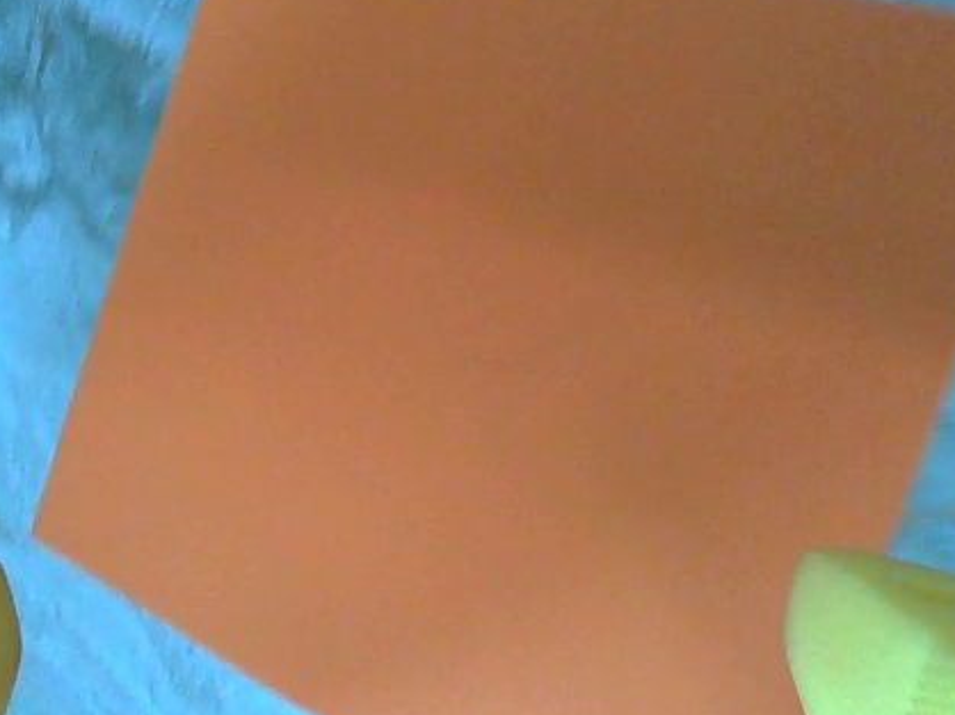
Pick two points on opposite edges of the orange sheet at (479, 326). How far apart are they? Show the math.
Real span ≈ 19.4 cm
Opposite edges: (134, 214), (914, 468)
Apparent span = √((914 − 134)² + (468 − 214)²) = 820 px
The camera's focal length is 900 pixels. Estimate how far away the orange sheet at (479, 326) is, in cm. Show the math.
Depth = focal length × real span ÷ apparent span = 900 × 19.4 ÷ 820 = 21.3 cm
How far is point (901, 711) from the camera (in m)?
0.07
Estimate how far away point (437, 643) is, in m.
0.20
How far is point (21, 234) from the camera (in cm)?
26.2
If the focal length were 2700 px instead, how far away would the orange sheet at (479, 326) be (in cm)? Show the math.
Depth = focal length × real span ÷ apparent span = 2700 × 19.4 ÷ 820 = 63.9 cm
